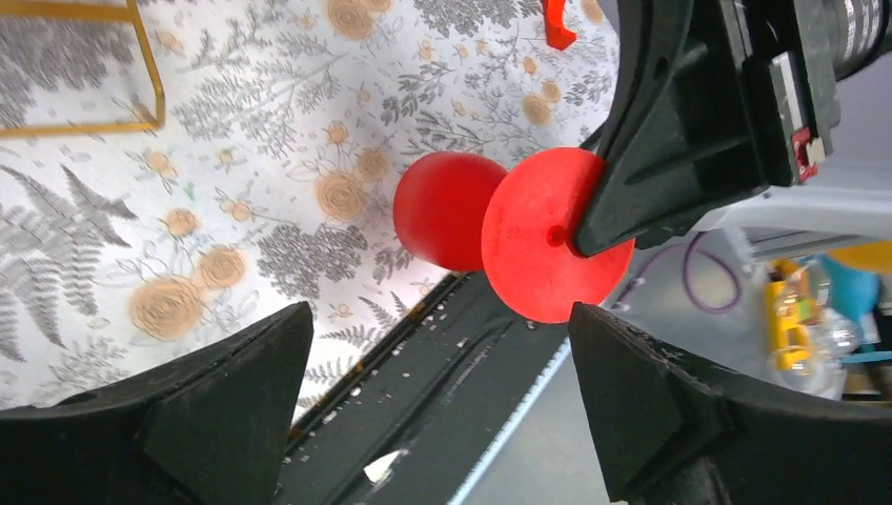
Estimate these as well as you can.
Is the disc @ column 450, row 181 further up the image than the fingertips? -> yes
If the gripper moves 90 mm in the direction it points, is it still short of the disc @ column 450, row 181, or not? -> yes
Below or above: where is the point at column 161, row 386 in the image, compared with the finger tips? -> below
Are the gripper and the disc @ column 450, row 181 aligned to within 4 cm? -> no
